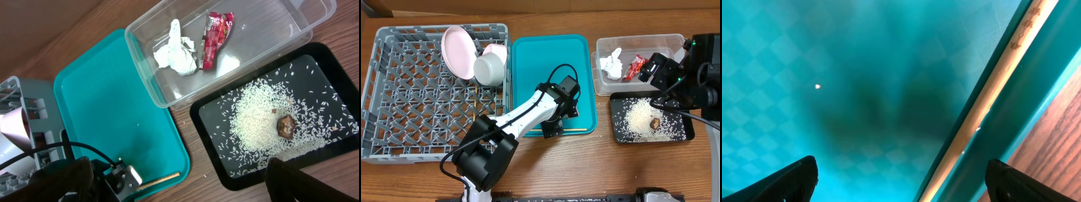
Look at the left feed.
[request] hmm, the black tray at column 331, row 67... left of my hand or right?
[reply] The black tray at column 331, row 67? right.
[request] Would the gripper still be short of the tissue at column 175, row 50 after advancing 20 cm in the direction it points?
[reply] Yes.
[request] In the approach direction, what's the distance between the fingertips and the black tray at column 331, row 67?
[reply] Still 24.7 cm.
